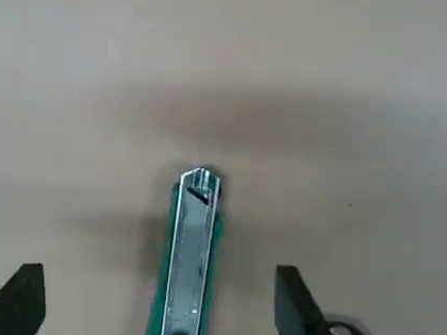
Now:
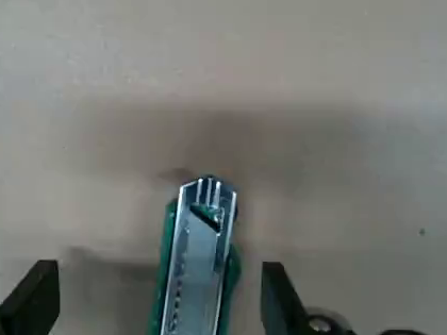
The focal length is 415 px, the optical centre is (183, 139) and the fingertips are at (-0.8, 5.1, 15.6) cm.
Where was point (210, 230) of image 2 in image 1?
[201, 203]
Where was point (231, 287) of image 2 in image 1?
[216, 242]
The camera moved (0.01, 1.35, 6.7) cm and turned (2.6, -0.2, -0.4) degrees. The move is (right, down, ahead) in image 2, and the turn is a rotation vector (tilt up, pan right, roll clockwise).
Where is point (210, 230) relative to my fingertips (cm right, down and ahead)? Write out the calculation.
Match in image 1: (201, 203)
Lens distortion: small
With the camera's turn undone = (201, 203) rotated by (-2.6, 0.2, 0.4) degrees = (202, 223)
Shift in x = 202 − 210 = -8 px, too small to triangulate
Estimated depth ≈ 15.1 cm
Right of the camera = (x − centre x) × depth / focal length = (210 − 183) × 15.1 / 415 = 1.0 cm
Down from the camera = (y − centre y) × depth / focal length = (230 − 139) × 15.1 / 415 = 3.3 cm
From the fingertips = (right, down, depth) − fingertips = (1.0, 3.3, 15.1) − (-0.8, 5.1, 15.6) = (1.8, -1.8, -0.5) cm
Between the fingers? no
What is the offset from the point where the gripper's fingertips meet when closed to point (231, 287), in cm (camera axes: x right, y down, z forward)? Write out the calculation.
Match in image 1: (216, 242)
Lens distortion: small, but there's too little parallax to triangulate reliably
Estimated depth ≈ 15.8 cm
Right of the camera = (x − centre x) × depth / focal length = (231 − 183) × 15.8 / 415 = 1.8 cm
Down from the camera = (y − centre y) × depth / focal length = (287 − 139) × 15.8 / 415 = 5.6 cm
From the fingertips = (right, down, depth) − fingertips = (1.8, 5.6, 15.8) − (-0.8, 5.1, 15.6) = (2.6, 0.5, 0.2) cm
Between the fingers? maybe
